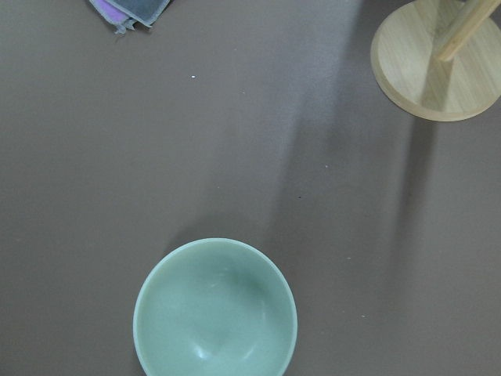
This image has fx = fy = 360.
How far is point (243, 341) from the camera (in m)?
0.34
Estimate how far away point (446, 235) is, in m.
0.36
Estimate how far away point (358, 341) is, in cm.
34.1
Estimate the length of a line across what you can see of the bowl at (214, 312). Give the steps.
True size ≈ 13.3 cm
Opposite edges: (135, 307), (295, 307)
Size in pixels = 295 − 135 = 160 px
